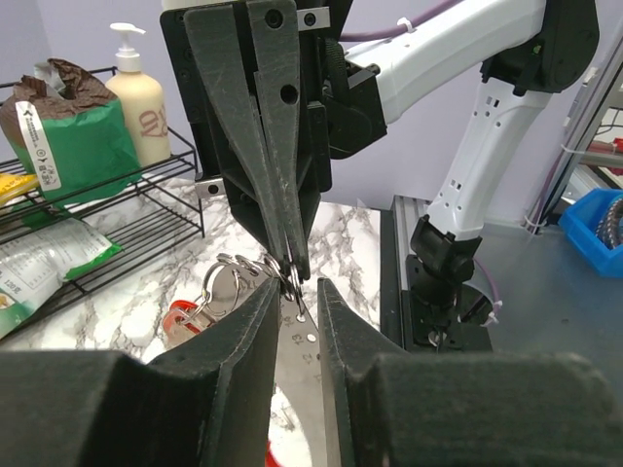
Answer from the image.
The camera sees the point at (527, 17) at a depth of 33 cm.
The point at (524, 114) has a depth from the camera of 40 cm.
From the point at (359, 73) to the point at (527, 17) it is 17 cm.
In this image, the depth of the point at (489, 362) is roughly 3 cm.
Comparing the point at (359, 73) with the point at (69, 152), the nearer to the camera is the point at (359, 73).
